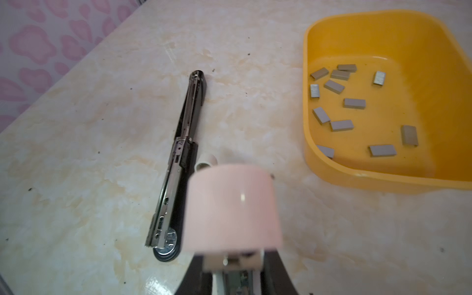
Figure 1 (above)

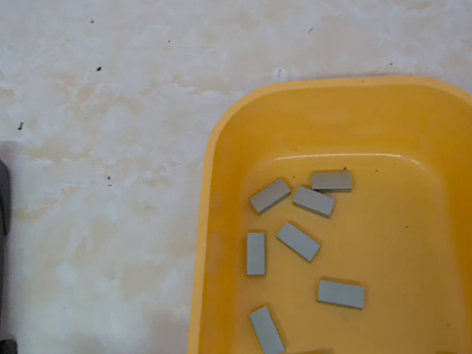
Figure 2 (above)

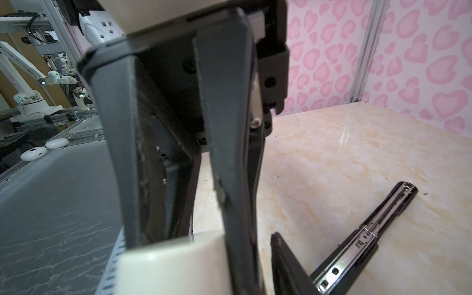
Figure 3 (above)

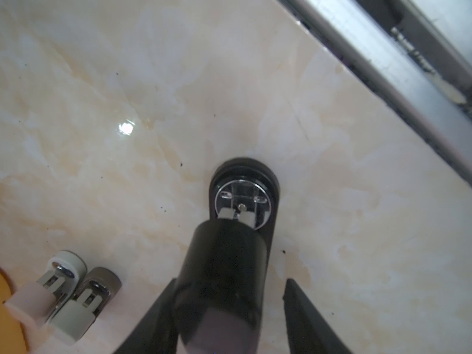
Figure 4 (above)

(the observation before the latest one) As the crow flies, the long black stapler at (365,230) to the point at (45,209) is 62 centimeters.
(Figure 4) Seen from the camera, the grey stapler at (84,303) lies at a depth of 14 centimeters.
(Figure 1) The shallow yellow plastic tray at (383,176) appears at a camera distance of 14 centimeters.
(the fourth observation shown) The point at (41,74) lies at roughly 10 centimeters from the camera.
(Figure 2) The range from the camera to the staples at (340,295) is 26 centimeters.
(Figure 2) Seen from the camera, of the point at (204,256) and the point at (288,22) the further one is the point at (288,22).
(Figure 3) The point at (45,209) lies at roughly 36 centimeters from the camera.
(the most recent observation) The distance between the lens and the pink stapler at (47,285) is 14 centimeters.
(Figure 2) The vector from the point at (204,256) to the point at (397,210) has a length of 14 centimeters.
